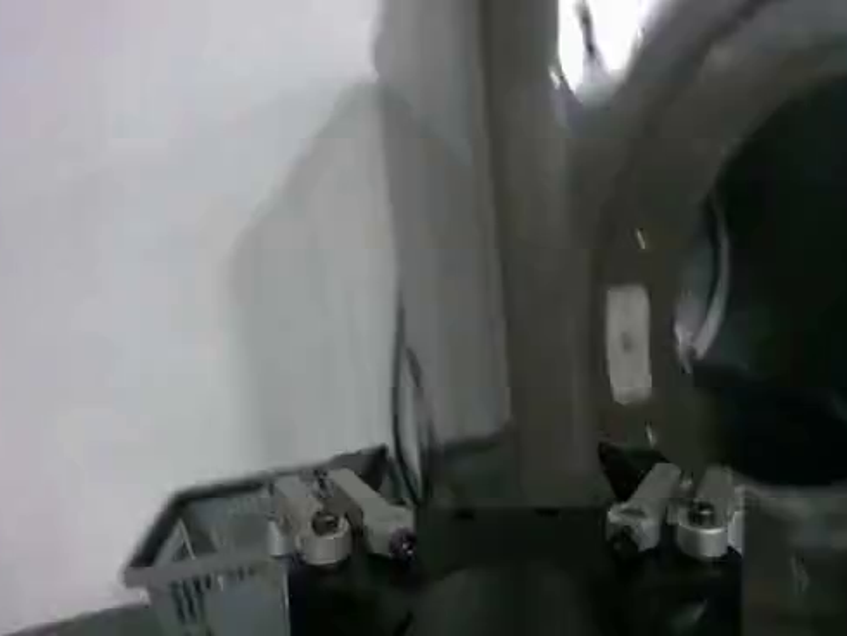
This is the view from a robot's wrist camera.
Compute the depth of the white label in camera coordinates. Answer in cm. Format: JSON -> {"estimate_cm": 42.6}
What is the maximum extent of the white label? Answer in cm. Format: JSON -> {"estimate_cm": 9.2}
